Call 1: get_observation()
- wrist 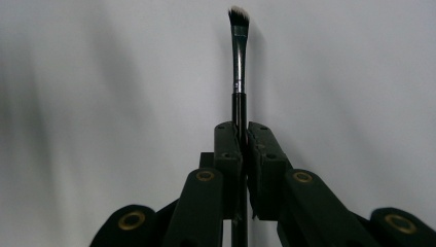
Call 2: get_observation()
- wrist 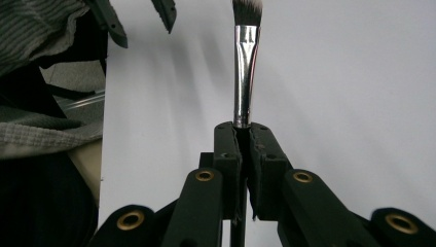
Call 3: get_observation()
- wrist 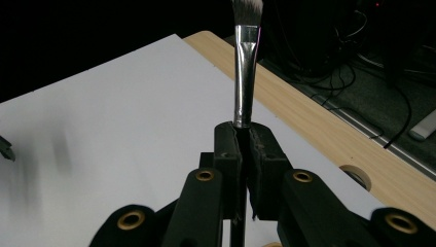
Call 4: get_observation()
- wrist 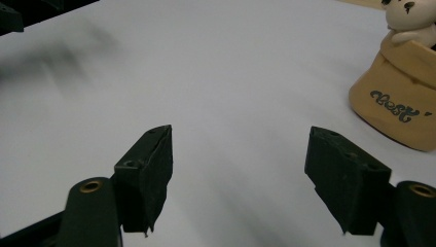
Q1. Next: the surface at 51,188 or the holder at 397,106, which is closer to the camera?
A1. the holder at 397,106

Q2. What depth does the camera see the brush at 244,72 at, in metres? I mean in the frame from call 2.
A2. approximately 0.091 metres

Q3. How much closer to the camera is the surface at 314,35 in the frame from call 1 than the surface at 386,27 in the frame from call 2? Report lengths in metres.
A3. 0.135 metres

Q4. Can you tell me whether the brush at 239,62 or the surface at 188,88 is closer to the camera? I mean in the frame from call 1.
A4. the brush at 239,62

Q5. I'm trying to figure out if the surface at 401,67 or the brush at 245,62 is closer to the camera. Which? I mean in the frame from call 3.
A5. the brush at 245,62

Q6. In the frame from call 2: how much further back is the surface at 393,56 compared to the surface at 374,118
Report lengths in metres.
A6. approximately 0.041 metres

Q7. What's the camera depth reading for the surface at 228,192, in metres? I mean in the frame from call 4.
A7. approximately 0.173 metres

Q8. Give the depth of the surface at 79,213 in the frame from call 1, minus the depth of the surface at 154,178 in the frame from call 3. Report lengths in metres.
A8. -0.209 metres

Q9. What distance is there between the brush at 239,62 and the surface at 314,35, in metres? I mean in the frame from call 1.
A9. approximately 0.074 metres

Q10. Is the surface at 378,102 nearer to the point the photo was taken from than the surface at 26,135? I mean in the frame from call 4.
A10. yes

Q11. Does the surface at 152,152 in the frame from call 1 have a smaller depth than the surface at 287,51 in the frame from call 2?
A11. yes

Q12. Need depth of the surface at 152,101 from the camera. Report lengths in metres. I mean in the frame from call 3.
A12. approximately 0.457 metres

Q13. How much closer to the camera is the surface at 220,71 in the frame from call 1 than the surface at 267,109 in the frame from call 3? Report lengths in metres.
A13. 0.263 metres

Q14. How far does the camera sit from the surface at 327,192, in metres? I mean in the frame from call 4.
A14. approximately 0.082 metres

